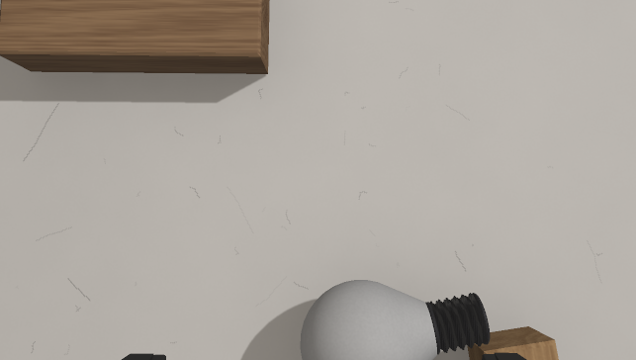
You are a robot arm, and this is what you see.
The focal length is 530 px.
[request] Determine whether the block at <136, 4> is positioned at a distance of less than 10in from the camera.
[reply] Yes.
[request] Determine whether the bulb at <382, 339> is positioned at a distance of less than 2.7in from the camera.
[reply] No.
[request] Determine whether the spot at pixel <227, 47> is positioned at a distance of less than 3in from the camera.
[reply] No.
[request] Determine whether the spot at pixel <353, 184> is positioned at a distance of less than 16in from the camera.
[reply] Yes.
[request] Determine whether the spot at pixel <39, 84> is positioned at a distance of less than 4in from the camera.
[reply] No.
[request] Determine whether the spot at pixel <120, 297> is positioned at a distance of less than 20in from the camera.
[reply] Yes.
